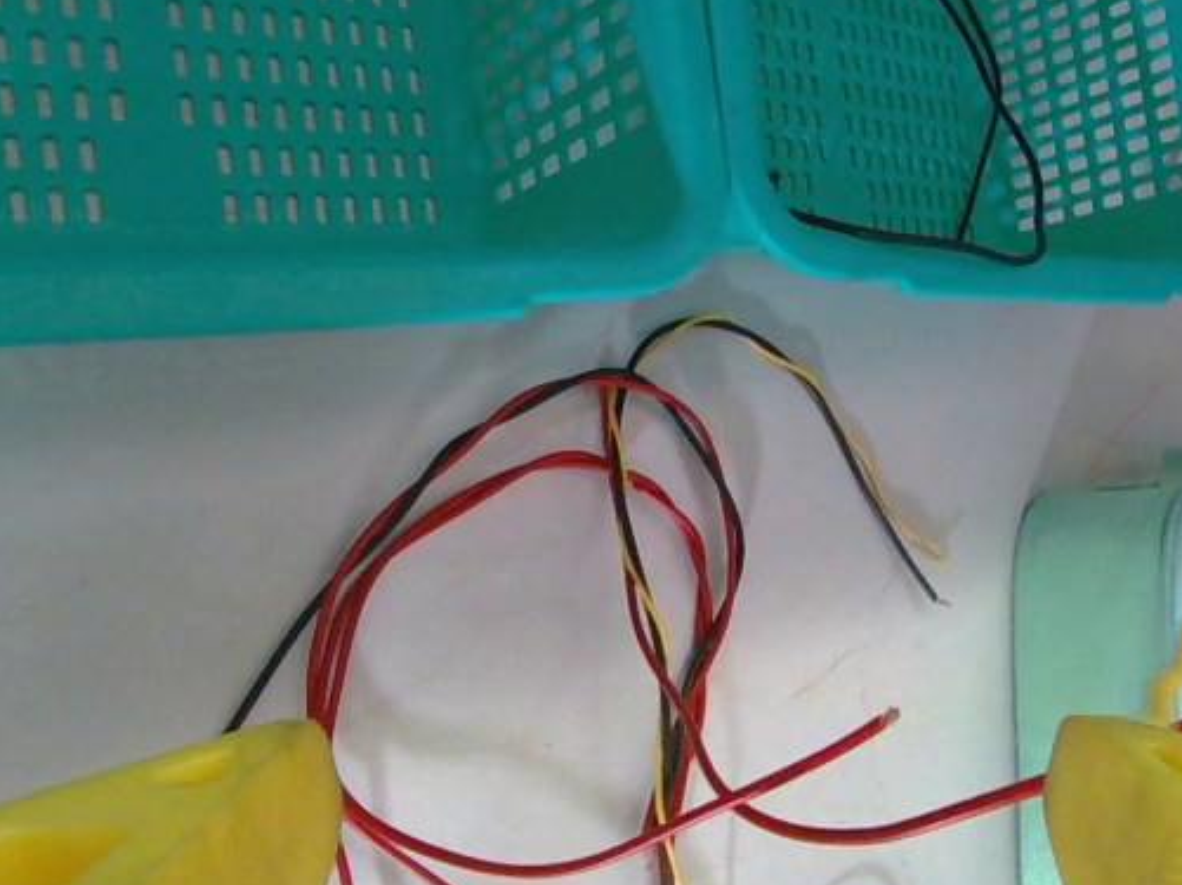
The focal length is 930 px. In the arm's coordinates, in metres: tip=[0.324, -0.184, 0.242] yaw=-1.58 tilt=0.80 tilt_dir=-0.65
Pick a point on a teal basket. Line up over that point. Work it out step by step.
Teal basket: at (241, 93)
Spot straight below the gripper: (309, 647)
Error right in the picture ≈ -0.031 m
Error up in the picture ≈ 0.171 m
Picture right, in the arm's axes = (cos(yaw), sin(yaw)) = (cos(-1.58), sin(-1.58)) = (-0.009, -1.000)
Picture up, in the arm's axes = (-sin(yaw), cos(yaw)) = (1.000, -0.009)
Move = error right × picture right + error up × picture up = -0.031 × (-0.009, -1.000) + 0.171 × (1.000, -0.009) = (0.171, 0.029) m
Goal = tip + move = (0.324, -0.184) + (0.171, 0.029) = (0.495, -0.155) m
Distance to move = √(0.171² + 0.029²) = 0.173 m
Lined up to begin with (within 0.02 m)? 0.173 ≥ 0.02, so no
